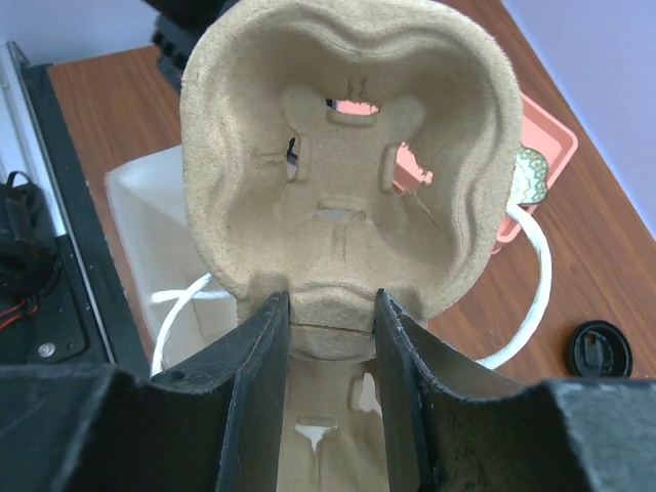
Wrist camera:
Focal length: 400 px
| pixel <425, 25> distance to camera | 10.8 cm |
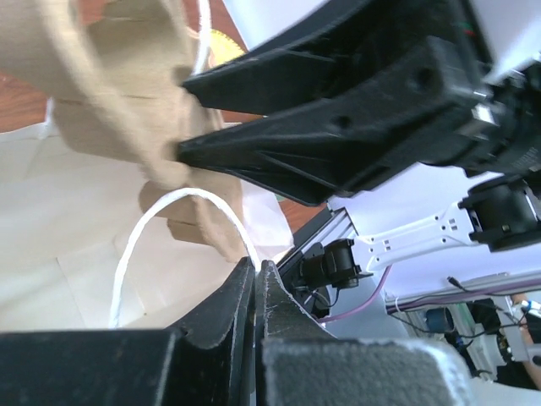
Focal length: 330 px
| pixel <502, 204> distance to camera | 42.4 cm |
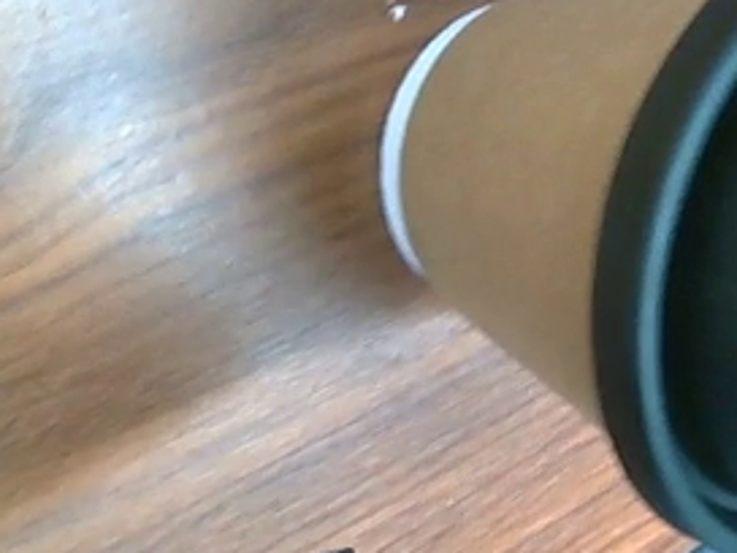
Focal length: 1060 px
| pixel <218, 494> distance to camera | 20.5 cm |
